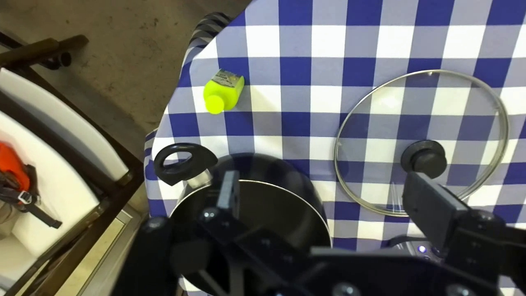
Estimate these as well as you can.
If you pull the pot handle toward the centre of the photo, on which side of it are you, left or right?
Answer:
Right.
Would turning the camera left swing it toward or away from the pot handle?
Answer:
Toward.
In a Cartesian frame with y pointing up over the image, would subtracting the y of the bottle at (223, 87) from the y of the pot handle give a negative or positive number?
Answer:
Negative.
